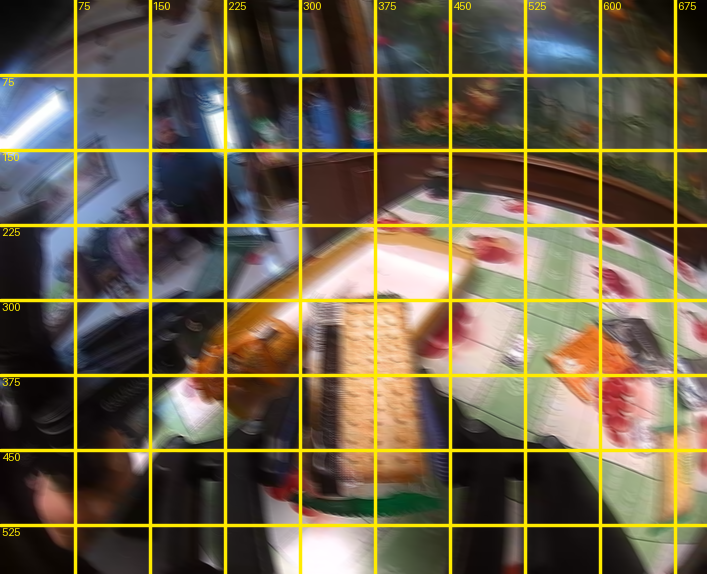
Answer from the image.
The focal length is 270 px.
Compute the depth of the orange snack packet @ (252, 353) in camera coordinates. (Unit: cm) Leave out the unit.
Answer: 24.2
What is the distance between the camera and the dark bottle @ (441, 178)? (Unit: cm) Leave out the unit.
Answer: 52.5
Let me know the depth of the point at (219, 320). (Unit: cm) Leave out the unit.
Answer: 15.7
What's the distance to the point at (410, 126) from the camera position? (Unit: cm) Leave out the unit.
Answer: 117.3
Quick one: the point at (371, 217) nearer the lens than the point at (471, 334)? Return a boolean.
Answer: false
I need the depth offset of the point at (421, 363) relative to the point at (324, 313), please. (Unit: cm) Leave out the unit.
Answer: 12.0
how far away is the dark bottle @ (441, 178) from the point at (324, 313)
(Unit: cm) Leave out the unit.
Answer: 51.8
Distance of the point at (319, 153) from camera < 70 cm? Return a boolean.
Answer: false
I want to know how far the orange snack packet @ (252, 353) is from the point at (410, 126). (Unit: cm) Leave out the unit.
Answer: 138.7
